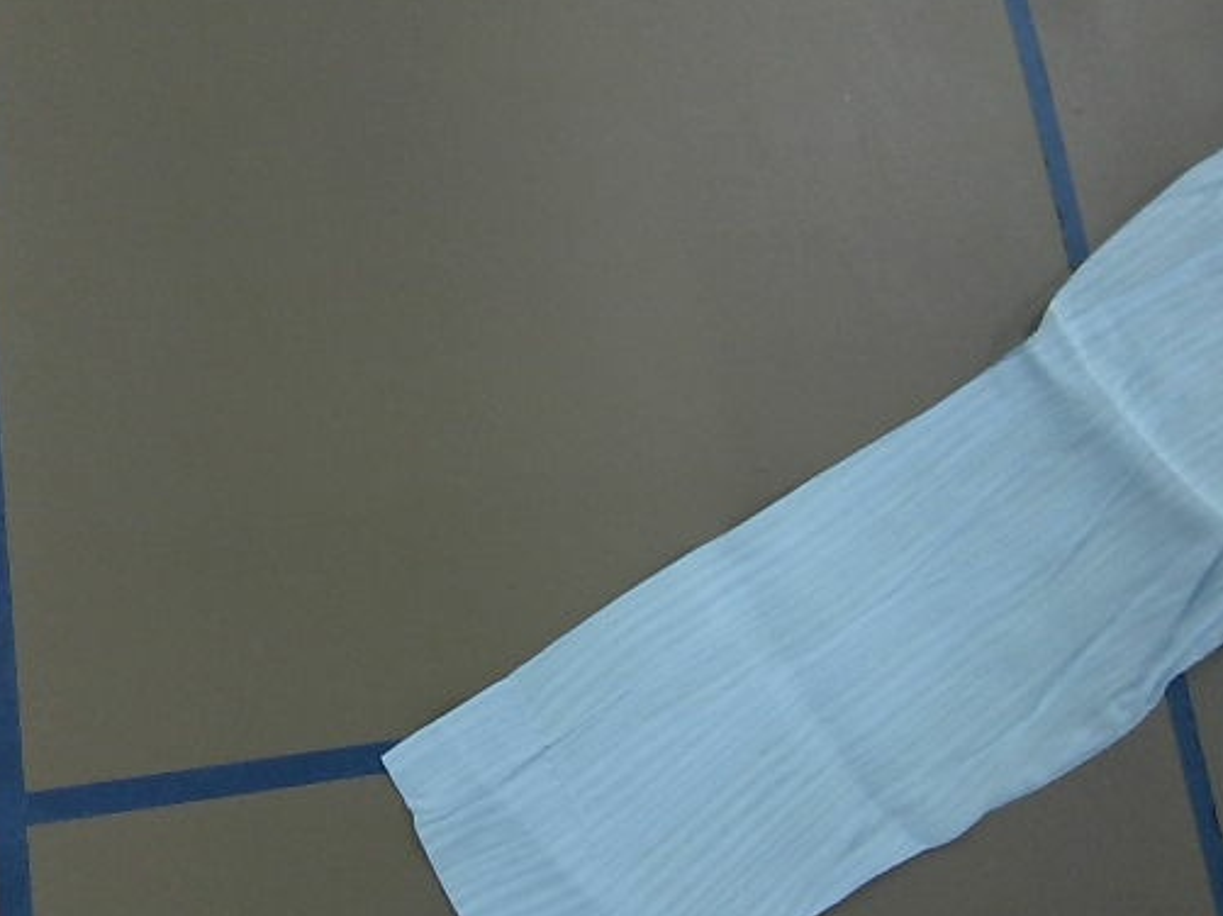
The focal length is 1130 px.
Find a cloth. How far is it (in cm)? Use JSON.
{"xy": [956, 615], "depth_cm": 40.2}
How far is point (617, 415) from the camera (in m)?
0.398
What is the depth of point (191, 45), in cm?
39.8
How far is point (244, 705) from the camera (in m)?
0.362
